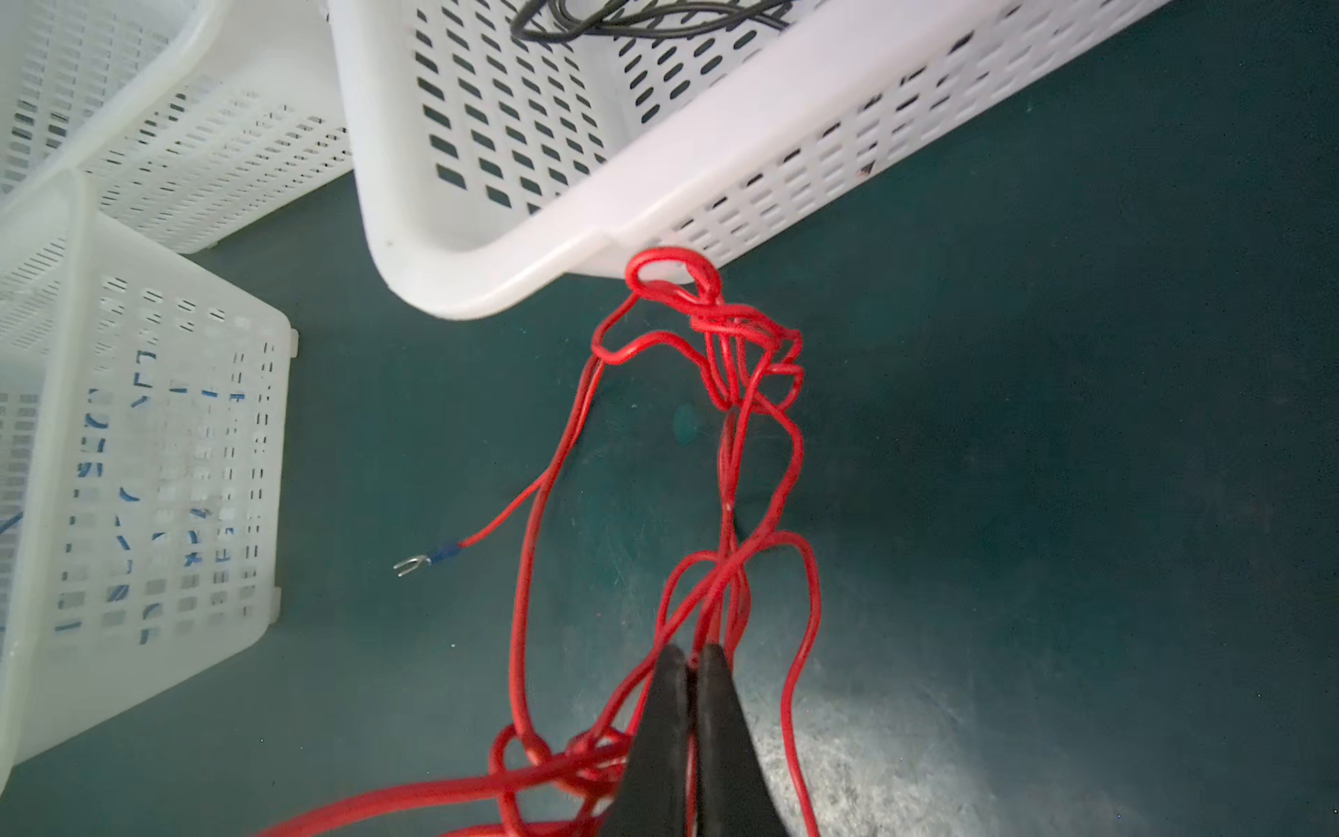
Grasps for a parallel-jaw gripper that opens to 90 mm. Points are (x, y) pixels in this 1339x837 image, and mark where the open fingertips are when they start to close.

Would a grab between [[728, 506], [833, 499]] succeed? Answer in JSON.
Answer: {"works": true}

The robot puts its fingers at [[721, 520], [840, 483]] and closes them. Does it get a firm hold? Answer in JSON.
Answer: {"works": true}

